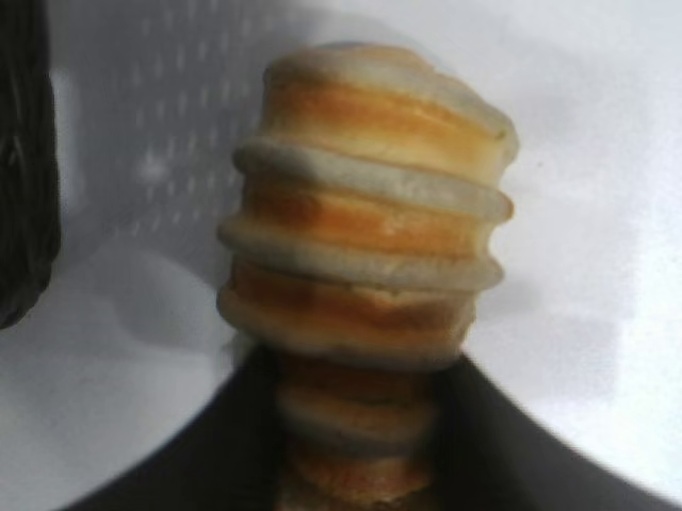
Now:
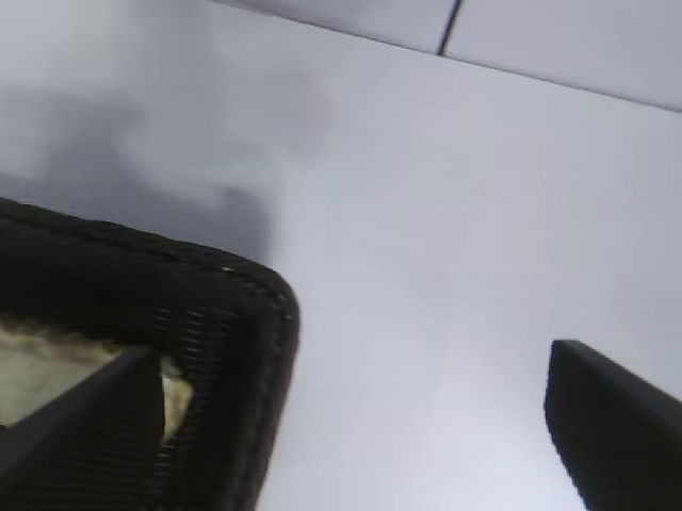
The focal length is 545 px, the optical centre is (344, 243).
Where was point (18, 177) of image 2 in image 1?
out of view
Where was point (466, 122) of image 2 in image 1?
out of view
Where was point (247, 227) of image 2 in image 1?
out of view
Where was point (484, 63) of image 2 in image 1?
out of view
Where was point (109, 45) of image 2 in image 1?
out of view
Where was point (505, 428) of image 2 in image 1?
out of view
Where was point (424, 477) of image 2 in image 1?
out of view
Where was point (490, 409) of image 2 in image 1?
out of view
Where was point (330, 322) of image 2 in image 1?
out of view
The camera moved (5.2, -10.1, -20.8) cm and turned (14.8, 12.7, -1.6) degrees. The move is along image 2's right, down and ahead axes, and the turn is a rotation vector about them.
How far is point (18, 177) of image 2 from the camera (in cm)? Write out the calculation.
Same point in image 1: out of view, so can't triangulate
Estimated depth ~ 37.1 cm
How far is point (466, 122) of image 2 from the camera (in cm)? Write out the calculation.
Same point in image 1: out of view, so can't triangulate
Estimated depth ~ 40.8 cm
